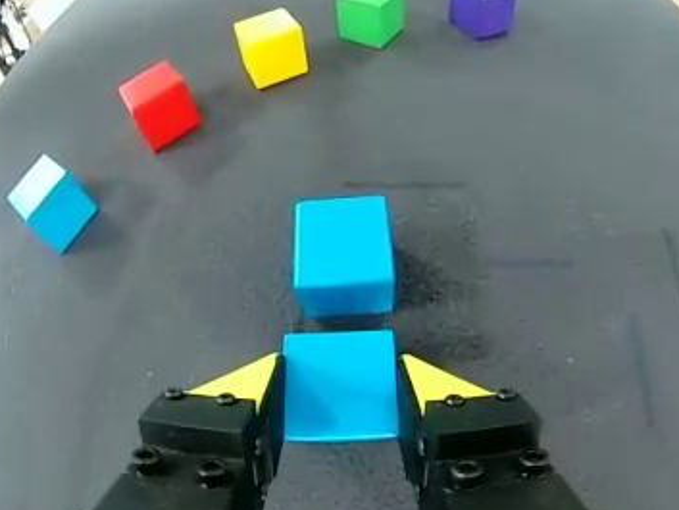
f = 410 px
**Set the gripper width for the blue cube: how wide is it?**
30 millimeters

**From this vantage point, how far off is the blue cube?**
121 millimeters

